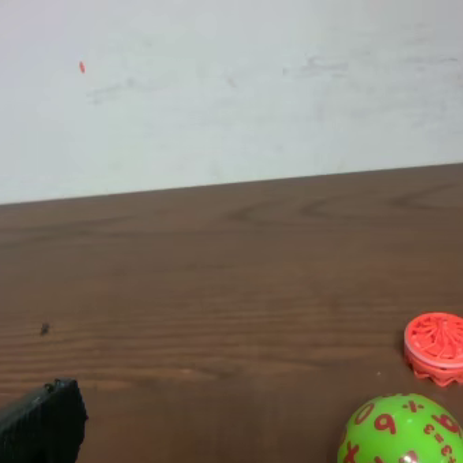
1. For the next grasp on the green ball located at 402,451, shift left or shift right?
right
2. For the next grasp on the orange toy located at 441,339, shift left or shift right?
right
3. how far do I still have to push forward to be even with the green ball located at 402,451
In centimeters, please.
6.6
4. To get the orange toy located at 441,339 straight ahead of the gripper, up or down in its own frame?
down
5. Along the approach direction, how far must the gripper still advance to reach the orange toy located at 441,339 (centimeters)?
17.5
